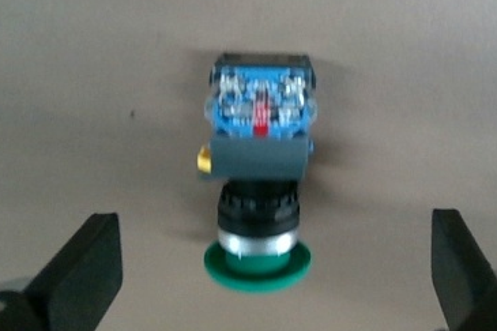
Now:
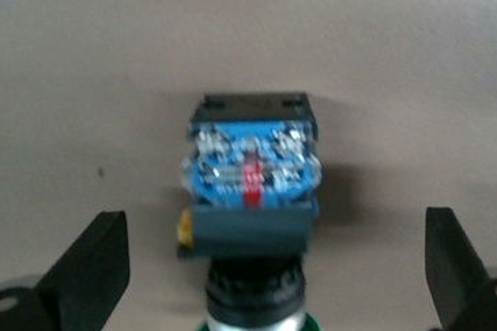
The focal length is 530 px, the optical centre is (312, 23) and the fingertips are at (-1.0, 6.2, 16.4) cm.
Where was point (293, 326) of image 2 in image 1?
[288, 241]
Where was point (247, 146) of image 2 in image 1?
[258, 87]
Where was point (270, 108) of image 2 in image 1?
[278, 60]
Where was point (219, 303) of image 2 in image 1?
[229, 217]
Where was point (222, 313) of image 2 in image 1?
[231, 226]
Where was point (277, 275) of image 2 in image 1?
[278, 198]
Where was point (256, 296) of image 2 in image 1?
[260, 211]
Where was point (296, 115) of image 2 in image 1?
[299, 65]
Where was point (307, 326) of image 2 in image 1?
[299, 248]
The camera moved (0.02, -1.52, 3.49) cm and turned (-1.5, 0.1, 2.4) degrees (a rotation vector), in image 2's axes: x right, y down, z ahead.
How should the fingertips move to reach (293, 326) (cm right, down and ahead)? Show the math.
In image 1: (288, 241)
Lens distortion: small
With the camera's turn undone = (288, 241) rotated by (1.5, -0.1, -2.4) degrees = (296, 226)
Parallax in y = 226 - 326 = -100 px
Pixels from centre = 226 - 23 = 203 px
Depth = (focal length * move down - pixels from centre * move ahead) / parallax = (530 * (-1.52) - 203 * 3.49) / (-100) = (-805.6 - 708.47) / (-100) = -1514.07 / (-100) = 15.1 cm
Right of the camera = (x - centre x) * depth / focal length = (293 - 312) * 15.1 / 530 = -0.5 cm
Down from the camera = (y - centre y) * depth / focal length = (326 - 23) * 15.1 / 530 = 8.6 cm
From the fingertips = (right, down, depth) - fingertips = (-0.5, 8.6, 15.1) - (-1.0, 6.2, 16.4) = (0.5, 2.4, -1.3) cm
Is that point where the fingertips would close? no
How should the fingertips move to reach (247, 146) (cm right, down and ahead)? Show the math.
In image 1: (258, 87)
Lens distortion: small
With the camera's turn undone = (258, 87) rotated by (1.5, -0.1, -2.4) degrees = (260, 75)
Parallax in y = 75 - 146 = -71 px
Pixels from centre = 75 - 23 = 52 px
Depth = (focal length * move down - pixels from centre * move ahead) / parallax = (530 * (-1.52) - 52 * 3.49) / (-71) = (-805.6 - 181.48) / (-71) = -987.08 / (-71) = 13.9 cm
Right of the camera = (x - centre x) * depth / focal length = (247 - 312) * 13.9 / 530 = -1.7 cm
Down from the camera = (y - centre y) * depth / focal length = (146 - 23) * 13.9 / 530 = 3.2 cm
From the fingertips = (right, down, depth) - fingertips = (-1.7, 3.2, 13.9) - (-1.0, 6.2, 16.4) = (-0.7, -3.0, -2.5) cm
Is that point where the fingertips would close? no
